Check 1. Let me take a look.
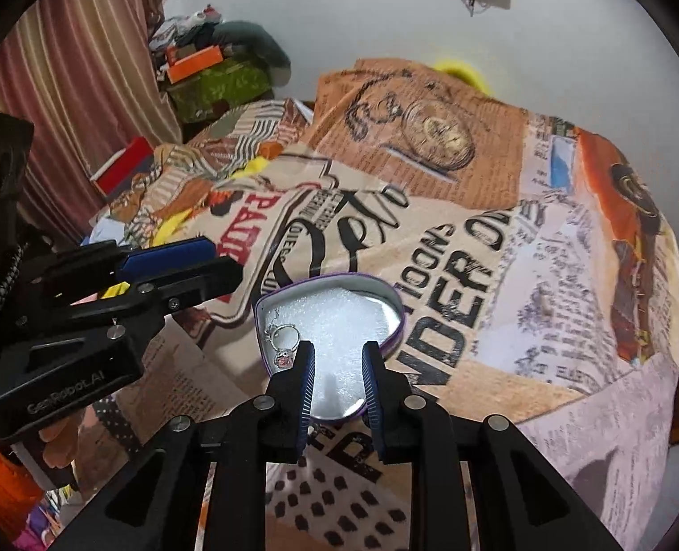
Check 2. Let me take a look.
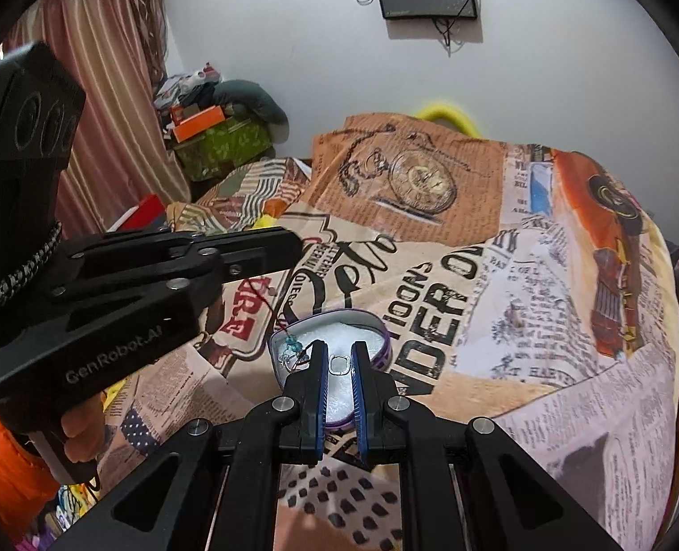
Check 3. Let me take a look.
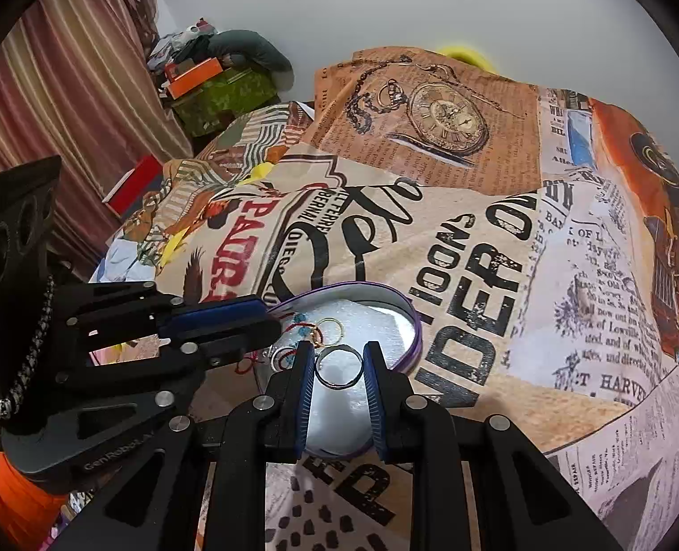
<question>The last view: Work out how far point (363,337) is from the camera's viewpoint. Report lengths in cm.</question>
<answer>15.5 centimeters</answer>
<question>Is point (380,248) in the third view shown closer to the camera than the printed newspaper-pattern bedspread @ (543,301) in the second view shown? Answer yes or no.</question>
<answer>yes</answer>
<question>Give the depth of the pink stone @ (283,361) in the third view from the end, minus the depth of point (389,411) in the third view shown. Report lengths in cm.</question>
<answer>9.6 centimeters</answer>
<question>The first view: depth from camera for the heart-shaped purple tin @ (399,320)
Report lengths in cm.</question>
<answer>17.2 centimeters</answer>
